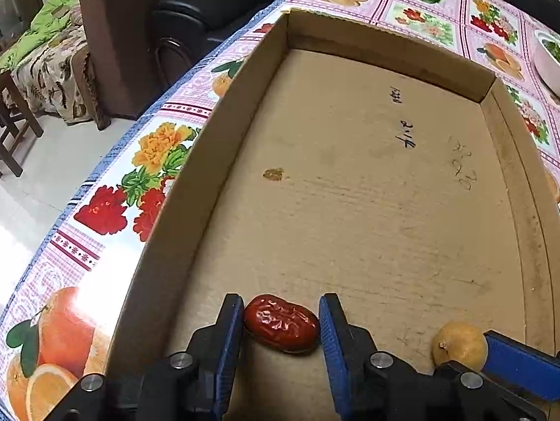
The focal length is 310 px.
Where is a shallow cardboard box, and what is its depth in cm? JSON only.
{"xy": [365, 163], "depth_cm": 17.6}
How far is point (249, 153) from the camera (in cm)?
17.7
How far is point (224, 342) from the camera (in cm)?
8.8
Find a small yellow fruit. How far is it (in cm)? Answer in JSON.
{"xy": [461, 343], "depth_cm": 10.4}
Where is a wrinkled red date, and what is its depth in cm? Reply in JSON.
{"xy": [283, 324], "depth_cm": 11.1}
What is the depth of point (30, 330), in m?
0.115
